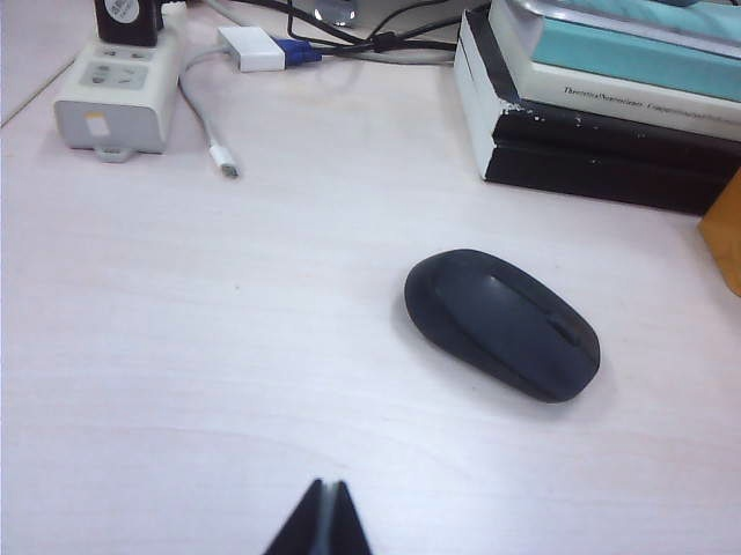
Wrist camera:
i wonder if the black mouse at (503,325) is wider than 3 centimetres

yes

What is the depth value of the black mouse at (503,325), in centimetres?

I'd estimate 22.5 centimetres.

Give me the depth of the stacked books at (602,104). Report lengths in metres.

The camera is 0.361 metres from the stacked books at (602,104).

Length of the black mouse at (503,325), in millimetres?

Probably 93 millimetres.

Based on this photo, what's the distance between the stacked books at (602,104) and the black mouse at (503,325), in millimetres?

Somewhere around 219 millimetres.

